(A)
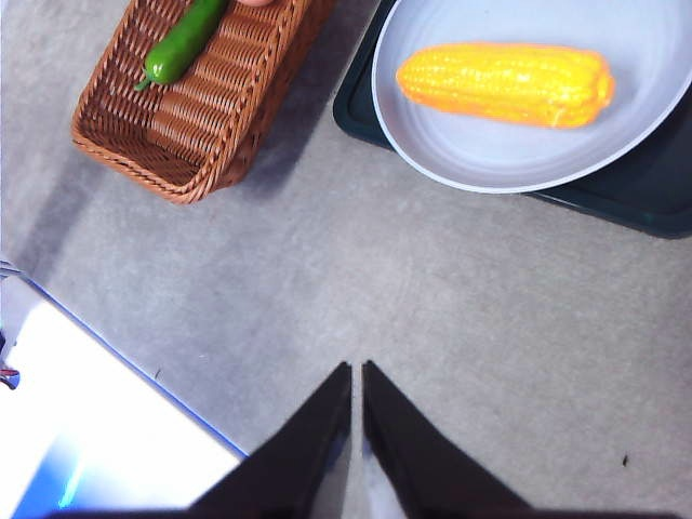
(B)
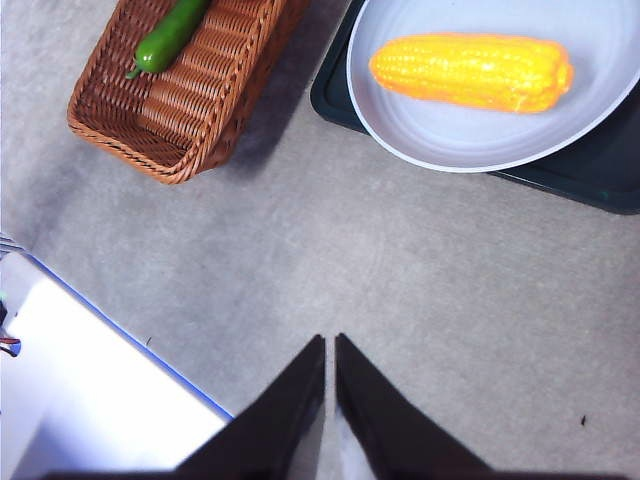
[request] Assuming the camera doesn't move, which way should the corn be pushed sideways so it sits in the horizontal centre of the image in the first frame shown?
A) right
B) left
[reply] B) left
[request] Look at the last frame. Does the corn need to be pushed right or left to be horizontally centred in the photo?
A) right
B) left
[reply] B) left
